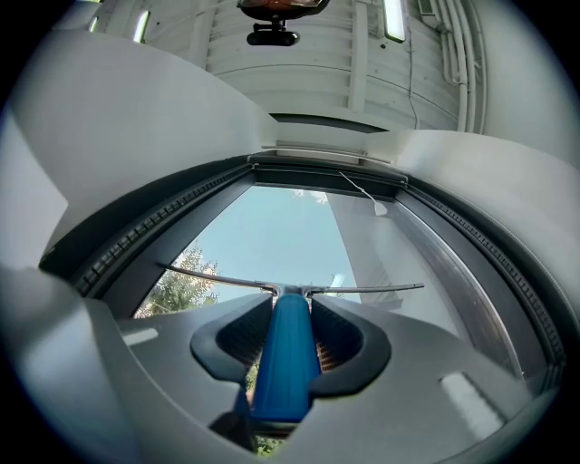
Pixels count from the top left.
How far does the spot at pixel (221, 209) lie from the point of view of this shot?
About 12.8 in

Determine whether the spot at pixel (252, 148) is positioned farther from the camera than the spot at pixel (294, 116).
No

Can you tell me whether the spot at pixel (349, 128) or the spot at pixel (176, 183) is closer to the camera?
The spot at pixel (176, 183)

